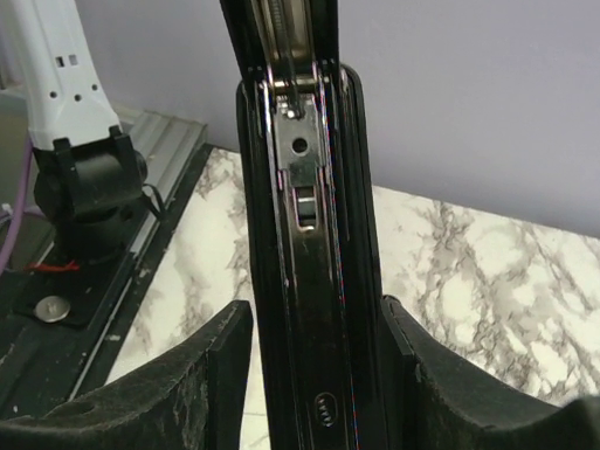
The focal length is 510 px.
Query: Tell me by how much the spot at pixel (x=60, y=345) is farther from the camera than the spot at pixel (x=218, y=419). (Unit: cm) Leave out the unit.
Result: 37.0
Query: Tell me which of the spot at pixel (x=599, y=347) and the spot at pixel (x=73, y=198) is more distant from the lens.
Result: spot at pixel (x=599, y=347)
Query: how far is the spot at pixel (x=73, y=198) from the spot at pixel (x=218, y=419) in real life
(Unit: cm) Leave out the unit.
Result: 39.2
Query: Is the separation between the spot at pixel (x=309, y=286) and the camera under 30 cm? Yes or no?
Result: yes
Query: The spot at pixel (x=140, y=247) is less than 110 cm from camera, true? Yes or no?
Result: yes
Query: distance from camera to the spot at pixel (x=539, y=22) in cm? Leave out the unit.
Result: 62.2
